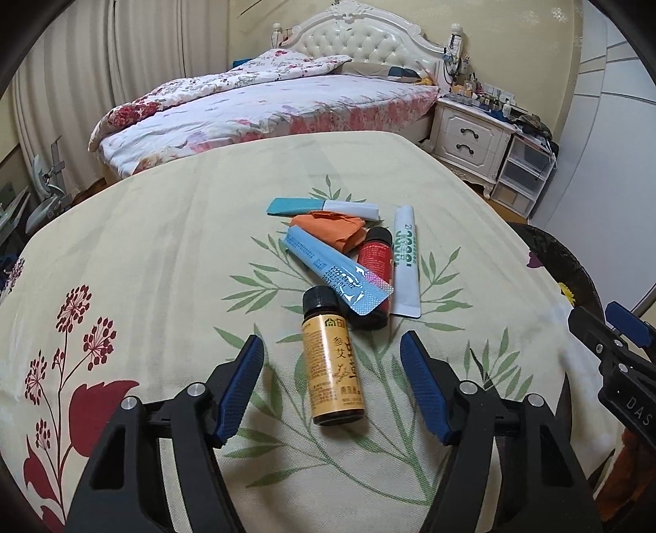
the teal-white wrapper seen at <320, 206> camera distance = 200 mm.
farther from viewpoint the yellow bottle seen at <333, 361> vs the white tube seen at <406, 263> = The white tube.
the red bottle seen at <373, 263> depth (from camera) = 144 mm.
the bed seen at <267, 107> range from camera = 547 mm.
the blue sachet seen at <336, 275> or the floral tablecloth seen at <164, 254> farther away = The floral tablecloth.
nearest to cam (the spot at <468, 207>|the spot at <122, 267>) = The spot at <122, 267>.
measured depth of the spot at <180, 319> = 139 mm.
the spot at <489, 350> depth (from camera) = 130 mm.
